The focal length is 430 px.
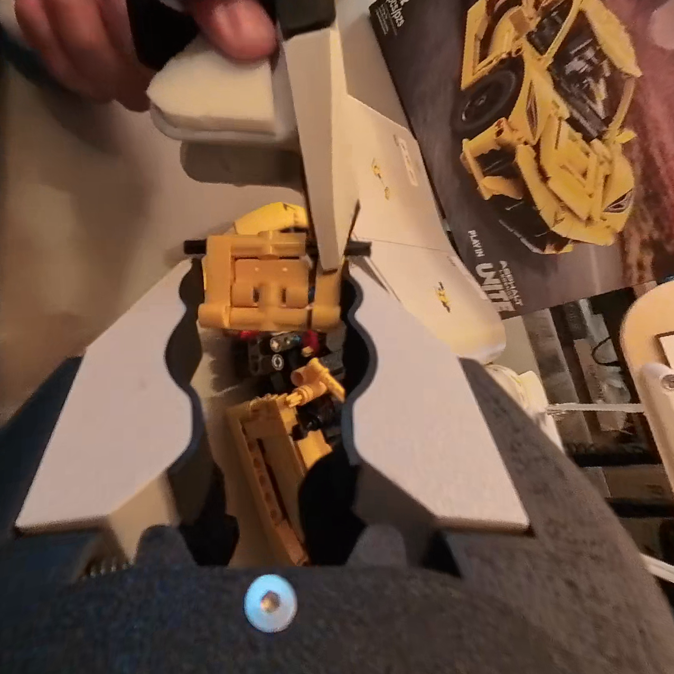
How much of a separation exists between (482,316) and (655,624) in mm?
363

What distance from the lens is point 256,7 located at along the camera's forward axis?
109 mm

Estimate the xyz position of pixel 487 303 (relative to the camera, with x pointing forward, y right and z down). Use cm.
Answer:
(43.1, 14.0, -3.5)

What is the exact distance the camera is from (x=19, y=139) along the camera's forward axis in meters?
0.146

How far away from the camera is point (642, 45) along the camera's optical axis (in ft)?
1.235

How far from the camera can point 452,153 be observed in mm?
463

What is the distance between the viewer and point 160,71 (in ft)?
0.380

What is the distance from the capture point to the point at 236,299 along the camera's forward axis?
130 mm

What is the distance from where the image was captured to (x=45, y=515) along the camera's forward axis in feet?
0.194

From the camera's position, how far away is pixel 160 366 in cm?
8.6

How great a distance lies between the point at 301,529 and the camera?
0.188 m

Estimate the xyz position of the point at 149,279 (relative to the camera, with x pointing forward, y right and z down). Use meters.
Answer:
(0.179, -0.084, -0.026)

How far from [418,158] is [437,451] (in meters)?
0.446

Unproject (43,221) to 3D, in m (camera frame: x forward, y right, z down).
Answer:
(0.147, -0.114, -0.045)
